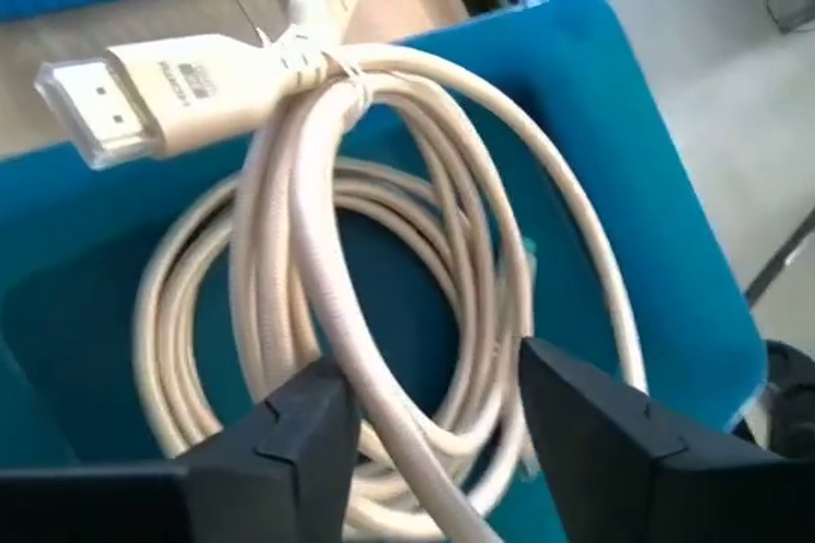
Prompt: Relative to the hand, does the blue bin at pixel x=35, y=228 fall on the left or right?
Response: left

Prompt: After going 10 centimetres forward, am I still short of the blue bin at pixel x=35, y=228? Answer yes or no.
Response: no

Prompt: gripper cam: up or down to line up with the blue bin at pixel x=35, y=228?
Response: up

